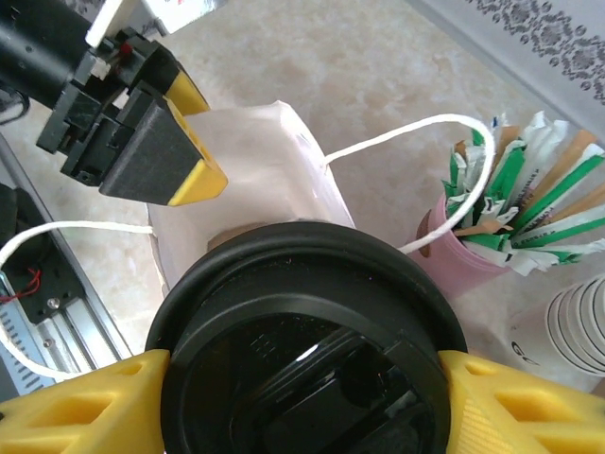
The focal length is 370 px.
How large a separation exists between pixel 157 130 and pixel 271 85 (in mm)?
463

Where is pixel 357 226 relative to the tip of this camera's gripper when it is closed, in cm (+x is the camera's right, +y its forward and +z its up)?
(7.7, 43.0, 4.2)

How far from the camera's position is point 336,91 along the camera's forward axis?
0.608 meters

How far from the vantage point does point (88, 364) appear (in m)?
0.451

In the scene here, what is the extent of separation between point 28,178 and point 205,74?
1.030 ft

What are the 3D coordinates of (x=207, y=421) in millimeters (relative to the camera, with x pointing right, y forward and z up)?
(-22, 86, -44)

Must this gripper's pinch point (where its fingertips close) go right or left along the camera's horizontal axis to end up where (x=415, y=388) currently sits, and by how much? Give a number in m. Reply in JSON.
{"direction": "right", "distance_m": 0.022}

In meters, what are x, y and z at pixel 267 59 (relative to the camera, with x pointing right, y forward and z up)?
(-0.061, 0.632, 0.293)

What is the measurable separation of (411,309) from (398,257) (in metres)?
0.013

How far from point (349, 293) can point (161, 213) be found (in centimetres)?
20.7

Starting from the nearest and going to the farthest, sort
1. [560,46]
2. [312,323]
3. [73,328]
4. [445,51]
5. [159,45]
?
[312,323] < [159,45] < [73,328] < [560,46] < [445,51]

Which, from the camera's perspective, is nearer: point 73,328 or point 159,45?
point 159,45

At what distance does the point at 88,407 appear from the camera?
0.234ft

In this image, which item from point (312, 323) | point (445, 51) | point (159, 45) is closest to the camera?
point (312, 323)

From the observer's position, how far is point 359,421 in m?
0.083

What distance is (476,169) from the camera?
0.325m

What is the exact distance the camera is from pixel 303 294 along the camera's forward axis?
7.6 centimetres

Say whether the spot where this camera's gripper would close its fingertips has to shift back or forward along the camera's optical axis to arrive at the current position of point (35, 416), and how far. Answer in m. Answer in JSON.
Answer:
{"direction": "back", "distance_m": 0.028}

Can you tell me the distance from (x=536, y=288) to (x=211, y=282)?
522 mm

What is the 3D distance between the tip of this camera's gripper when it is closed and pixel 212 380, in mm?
23

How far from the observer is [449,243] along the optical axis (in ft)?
1.204

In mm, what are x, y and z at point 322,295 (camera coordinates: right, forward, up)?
(4, 76, -13)

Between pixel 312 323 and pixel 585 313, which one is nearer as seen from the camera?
pixel 312 323

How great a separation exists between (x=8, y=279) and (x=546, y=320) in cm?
63.6

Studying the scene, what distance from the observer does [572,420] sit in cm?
6.4

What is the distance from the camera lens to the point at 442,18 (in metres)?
0.669

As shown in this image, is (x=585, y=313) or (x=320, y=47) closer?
(x=585, y=313)
